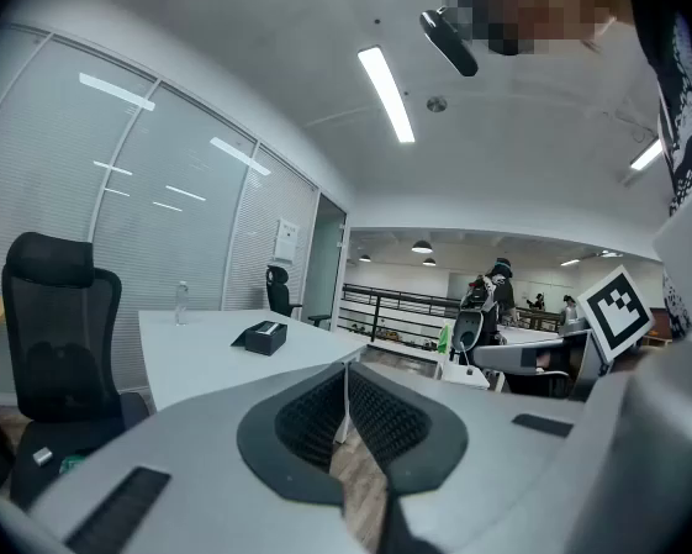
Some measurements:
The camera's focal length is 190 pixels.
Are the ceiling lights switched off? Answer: No, the ceiling lights are on.
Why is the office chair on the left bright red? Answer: It's black, not red.
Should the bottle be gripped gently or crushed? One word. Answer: Gently
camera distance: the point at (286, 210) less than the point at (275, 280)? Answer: No
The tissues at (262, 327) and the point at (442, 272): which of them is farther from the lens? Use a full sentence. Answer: Of the tissues at (262, 327) and the point at (442, 272), the camera is farther from the point at (442, 272).
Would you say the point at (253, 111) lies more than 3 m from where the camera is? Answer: No
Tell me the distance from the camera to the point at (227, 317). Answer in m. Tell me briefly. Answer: The point at (227, 317) sits 1.10 m from the camera.
